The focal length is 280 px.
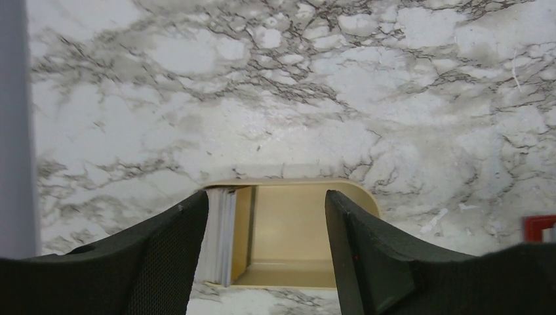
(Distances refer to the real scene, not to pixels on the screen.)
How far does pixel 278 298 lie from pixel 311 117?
200mm

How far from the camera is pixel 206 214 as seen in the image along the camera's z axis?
0.140 metres

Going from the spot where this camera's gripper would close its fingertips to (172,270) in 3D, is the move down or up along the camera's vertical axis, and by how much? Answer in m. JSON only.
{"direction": "down", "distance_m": 0.018}

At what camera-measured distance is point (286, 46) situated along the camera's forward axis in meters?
0.300

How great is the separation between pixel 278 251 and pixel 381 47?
0.239m

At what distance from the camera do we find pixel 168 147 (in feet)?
1.049

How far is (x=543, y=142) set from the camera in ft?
0.897

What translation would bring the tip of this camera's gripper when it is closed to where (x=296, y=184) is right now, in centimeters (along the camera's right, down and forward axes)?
(2.4, 0.6, 15.2)

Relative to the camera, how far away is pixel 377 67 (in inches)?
11.41

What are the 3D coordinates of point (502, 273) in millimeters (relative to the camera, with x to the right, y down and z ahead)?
(29, 15, 37)

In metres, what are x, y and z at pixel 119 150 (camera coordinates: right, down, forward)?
(-0.187, -0.012, 0.327)

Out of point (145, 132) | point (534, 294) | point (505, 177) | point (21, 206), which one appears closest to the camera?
point (534, 294)

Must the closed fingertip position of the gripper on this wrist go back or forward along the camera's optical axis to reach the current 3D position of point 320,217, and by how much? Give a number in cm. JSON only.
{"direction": "forward", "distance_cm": 15.2}

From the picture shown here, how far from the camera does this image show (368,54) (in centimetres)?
29.0

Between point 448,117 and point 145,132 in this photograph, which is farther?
point 145,132

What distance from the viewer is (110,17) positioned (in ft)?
1.059

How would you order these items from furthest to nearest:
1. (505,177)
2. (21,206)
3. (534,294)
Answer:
(21,206) > (505,177) > (534,294)

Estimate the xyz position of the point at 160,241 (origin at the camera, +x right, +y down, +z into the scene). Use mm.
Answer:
(-37, 24, 86)

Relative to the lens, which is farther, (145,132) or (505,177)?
(145,132)

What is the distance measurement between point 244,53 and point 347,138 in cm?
14.3

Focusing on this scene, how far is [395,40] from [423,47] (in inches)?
1.13

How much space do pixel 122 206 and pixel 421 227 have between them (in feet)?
1.090

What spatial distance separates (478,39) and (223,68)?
0.853ft

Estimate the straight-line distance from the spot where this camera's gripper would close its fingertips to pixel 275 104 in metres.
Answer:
0.174

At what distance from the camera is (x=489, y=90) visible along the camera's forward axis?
10.93 inches

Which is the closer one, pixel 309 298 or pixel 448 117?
pixel 448 117

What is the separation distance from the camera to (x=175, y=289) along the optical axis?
0.324 feet
